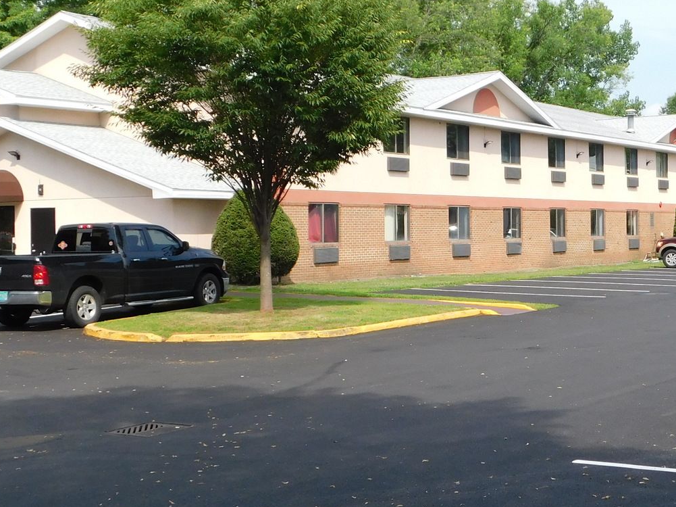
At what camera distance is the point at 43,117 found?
3211cm

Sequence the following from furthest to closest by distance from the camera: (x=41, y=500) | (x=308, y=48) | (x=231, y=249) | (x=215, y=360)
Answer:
(x=231, y=249)
(x=308, y=48)
(x=215, y=360)
(x=41, y=500)

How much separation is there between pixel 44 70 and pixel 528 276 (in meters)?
17.5

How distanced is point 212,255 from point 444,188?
15.1 metres

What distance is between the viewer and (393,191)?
113ft

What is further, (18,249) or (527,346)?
(18,249)

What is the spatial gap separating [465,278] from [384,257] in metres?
3.06

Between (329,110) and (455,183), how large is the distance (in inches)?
743

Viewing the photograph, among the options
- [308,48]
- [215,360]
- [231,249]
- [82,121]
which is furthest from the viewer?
[82,121]

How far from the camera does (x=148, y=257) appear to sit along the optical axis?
2126 cm

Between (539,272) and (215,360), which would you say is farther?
(539,272)

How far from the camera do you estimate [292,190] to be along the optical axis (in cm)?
3084

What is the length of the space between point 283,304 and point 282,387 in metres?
9.88

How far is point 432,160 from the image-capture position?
36092mm

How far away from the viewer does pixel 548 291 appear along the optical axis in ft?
89.5

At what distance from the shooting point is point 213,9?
1737 centimetres

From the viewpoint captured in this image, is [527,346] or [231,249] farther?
[231,249]

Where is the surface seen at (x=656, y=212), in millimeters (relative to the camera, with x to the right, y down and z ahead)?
(15588, -2003, 49089)

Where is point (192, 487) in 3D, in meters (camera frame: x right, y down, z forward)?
(-1.04, 1.69, 7.68)

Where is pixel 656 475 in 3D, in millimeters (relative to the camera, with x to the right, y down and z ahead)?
(2328, 1632, 7364)

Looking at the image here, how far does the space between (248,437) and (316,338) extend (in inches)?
314

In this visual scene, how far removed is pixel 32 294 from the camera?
19346mm

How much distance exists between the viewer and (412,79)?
38640 millimetres
